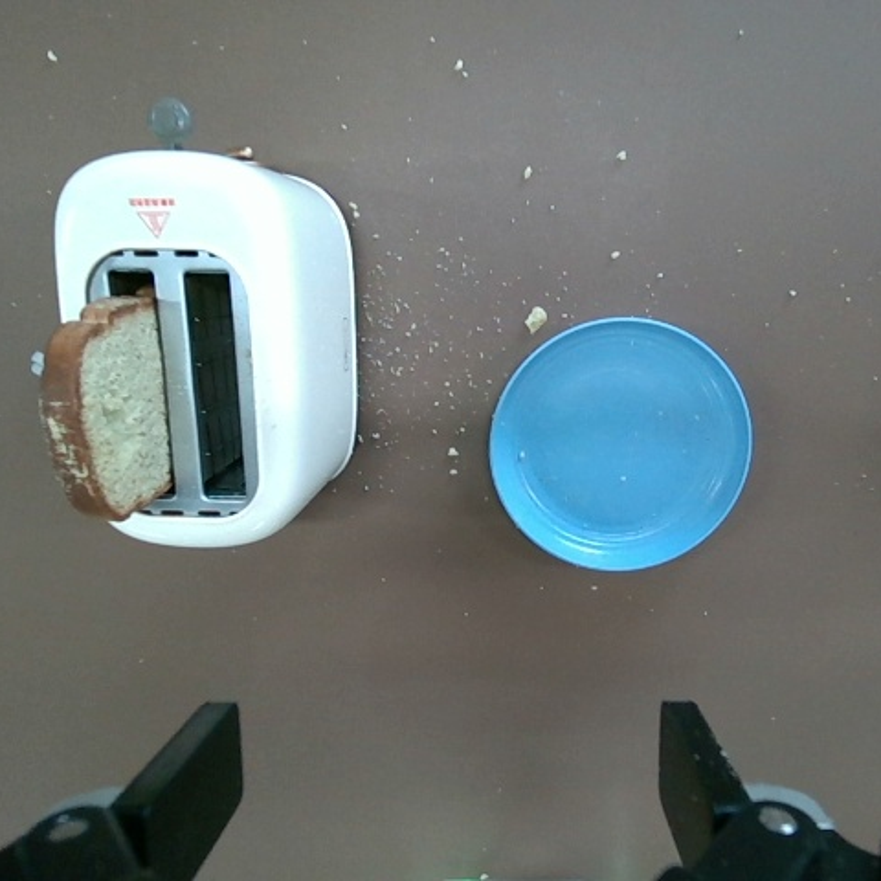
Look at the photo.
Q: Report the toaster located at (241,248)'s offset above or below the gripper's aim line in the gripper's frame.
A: The up/down offset of the toaster located at (241,248) from the tool axis, in the tool frame, is 14.8 cm up.
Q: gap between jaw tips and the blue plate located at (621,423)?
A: The straight-line distance between the gripper tips and the blue plate is 40.7 cm.
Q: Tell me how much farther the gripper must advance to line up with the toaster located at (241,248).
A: The forward offset of the toaster from the gripper's fingertips along the gripper's pointing direction is 22.2 cm.
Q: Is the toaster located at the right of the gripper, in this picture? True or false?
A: false
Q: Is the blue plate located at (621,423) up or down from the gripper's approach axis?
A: To aim directly at the blue plate located at (621,423), the end effector must shift, in its own frame, up.
